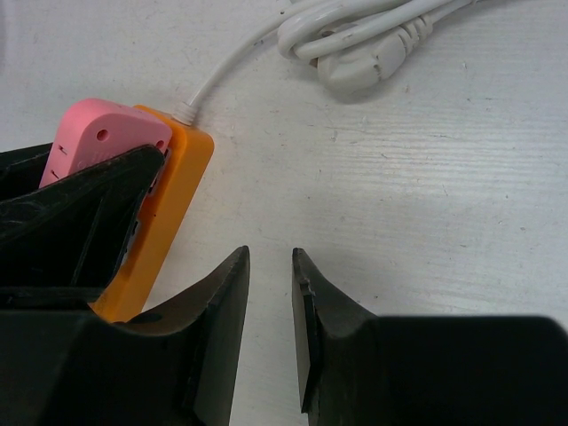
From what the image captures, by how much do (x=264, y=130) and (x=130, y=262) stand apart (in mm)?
119

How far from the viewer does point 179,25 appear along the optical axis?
236 mm

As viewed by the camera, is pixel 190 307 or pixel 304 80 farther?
pixel 304 80

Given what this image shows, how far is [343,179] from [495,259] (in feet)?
0.30

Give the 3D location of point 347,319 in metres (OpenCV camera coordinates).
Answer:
(0.014, 0.022, 0.076)

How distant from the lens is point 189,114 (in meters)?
0.24

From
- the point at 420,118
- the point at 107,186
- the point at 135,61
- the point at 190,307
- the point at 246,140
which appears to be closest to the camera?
the point at 190,307

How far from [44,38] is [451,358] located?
35.6 cm

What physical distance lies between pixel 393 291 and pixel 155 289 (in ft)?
0.55

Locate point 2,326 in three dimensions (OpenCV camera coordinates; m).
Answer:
(-0.027, 0.010, 0.033)

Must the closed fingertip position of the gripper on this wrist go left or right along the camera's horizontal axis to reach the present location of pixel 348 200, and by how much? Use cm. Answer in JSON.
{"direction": "right", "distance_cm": 4.4}

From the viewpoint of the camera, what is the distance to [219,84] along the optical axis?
0.750ft

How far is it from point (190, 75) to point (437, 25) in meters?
0.15

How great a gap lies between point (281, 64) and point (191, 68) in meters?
0.07

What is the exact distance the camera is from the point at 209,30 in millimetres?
229

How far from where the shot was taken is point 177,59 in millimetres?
238

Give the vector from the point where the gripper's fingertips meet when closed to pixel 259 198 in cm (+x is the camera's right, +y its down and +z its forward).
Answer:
(-1.0, -2.9, 7.5)

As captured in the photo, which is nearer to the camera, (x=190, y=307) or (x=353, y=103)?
(x=190, y=307)

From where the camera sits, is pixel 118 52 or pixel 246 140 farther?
pixel 118 52

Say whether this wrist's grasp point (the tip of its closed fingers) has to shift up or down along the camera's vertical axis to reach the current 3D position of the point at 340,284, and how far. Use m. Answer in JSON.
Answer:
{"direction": "down", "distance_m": 0.023}

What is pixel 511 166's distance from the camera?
0.18 m

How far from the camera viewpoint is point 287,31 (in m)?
0.17

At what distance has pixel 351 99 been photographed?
0.20 meters

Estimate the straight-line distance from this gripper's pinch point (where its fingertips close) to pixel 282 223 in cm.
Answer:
7.2

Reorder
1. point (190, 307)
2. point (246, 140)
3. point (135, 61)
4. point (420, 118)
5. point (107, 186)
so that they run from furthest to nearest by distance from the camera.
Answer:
point (135, 61) → point (246, 140) → point (420, 118) → point (107, 186) → point (190, 307)

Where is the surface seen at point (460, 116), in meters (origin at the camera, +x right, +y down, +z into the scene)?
(0.094, -0.054, 0.184)

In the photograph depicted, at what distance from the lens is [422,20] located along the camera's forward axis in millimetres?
165
